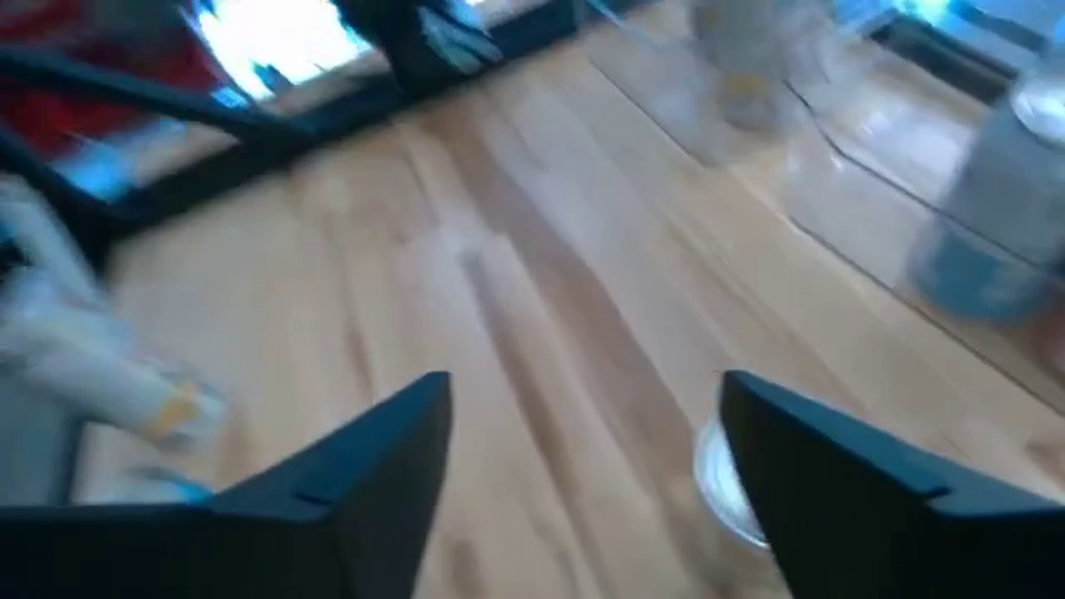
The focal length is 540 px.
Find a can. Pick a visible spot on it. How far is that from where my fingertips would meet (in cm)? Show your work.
Where the fingertips would meet: pixel (595, 393), depth ≈ 10.9 cm
Can: pixel (992, 243), depth ≈ 25.8 cm
Forward = object depth − fingertip depth = 25.8 − 10.9 = 14.9 cm
Right of the fingertips ≈ 20.7 cm
Down from the fingertips ≈ -4.6 cm
Straight-line distance = √(forward² + right² + down²) = √(14.9² + 20.7² + (-4.6)²) = 25.9 cm
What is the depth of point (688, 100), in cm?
48.3
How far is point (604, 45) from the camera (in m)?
0.564
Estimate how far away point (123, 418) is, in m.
0.340
